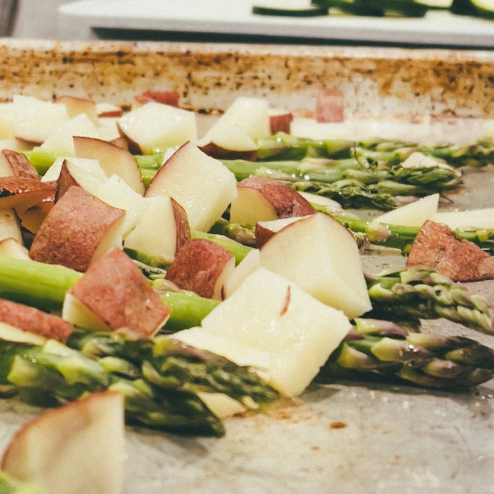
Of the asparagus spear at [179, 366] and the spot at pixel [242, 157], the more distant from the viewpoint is the spot at pixel [242, 157].
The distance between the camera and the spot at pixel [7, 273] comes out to 46.9 cm.
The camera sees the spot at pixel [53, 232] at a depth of 47.9 cm.
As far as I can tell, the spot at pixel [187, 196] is 52.2 cm from the camera.
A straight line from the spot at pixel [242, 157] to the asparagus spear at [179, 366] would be 15.7 cm long.
